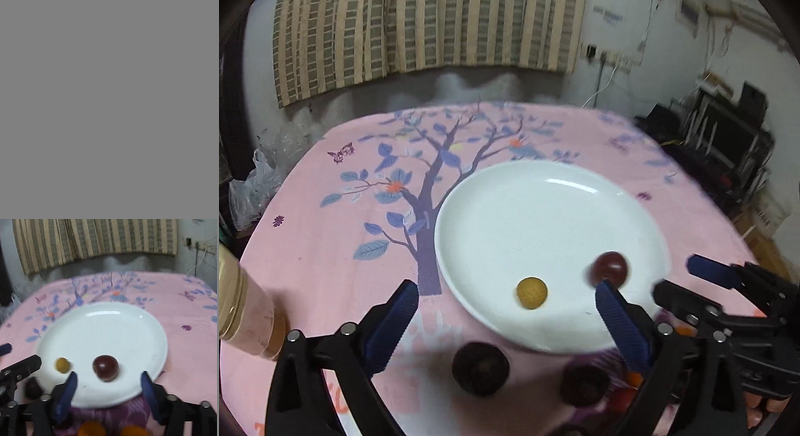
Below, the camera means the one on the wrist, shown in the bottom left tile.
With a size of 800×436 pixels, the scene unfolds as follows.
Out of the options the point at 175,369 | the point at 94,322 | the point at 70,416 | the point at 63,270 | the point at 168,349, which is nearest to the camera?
the point at 70,416

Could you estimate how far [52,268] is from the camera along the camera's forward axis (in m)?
1.03

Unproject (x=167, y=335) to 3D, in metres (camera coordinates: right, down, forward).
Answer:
(0.125, 0.014, 0.244)

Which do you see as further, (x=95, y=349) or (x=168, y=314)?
(x=168, y=314)

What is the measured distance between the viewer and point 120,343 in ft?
0.79

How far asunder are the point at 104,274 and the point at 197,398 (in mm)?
627

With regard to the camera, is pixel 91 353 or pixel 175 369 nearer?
pixel 175 369

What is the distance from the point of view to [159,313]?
309mm

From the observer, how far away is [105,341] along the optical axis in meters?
0.25

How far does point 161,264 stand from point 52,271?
99.8cm

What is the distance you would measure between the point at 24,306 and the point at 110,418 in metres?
0.57

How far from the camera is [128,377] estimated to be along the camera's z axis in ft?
0.59

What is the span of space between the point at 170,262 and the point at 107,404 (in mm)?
1088

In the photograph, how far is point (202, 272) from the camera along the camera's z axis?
77.0cm

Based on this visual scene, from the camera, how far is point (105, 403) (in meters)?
0.13

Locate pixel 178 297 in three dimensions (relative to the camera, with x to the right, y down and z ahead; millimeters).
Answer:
(237, -110, 365)

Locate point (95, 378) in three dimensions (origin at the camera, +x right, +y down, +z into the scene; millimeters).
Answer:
(-21, 82, 187)

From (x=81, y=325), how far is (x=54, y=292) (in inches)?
13.11

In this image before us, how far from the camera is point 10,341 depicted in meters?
0.31

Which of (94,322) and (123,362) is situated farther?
(94,322)

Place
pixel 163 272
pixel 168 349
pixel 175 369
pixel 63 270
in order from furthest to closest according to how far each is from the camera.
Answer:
pixel 63 270
pixel 163 272
pixel 168 349
pixel 175 369

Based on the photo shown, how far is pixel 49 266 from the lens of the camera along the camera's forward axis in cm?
95.5

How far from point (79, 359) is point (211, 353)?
267 millimetres
